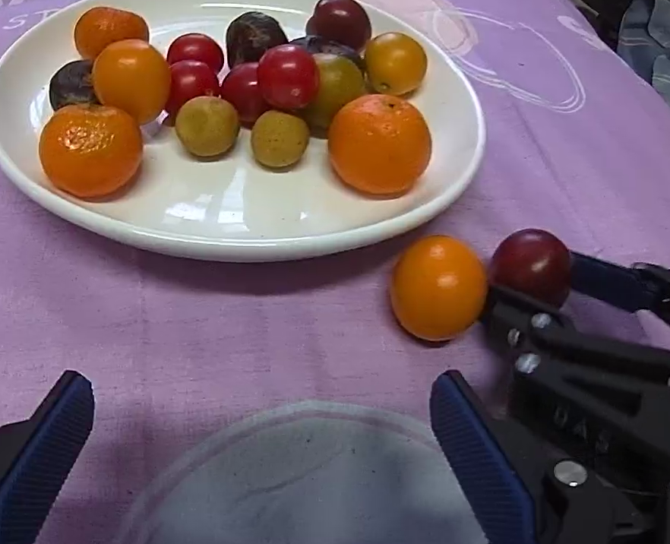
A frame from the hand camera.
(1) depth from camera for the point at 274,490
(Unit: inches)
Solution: I'd say 5.3 in.
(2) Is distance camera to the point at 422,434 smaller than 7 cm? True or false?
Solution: False
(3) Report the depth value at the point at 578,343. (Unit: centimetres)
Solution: That's 13.1 cm.
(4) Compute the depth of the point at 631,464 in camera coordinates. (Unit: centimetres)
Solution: The camera is 9.4 cm from the point at 631,464.
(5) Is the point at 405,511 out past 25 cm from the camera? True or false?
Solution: False
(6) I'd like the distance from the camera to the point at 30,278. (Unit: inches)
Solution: I'd say 6.0 in.
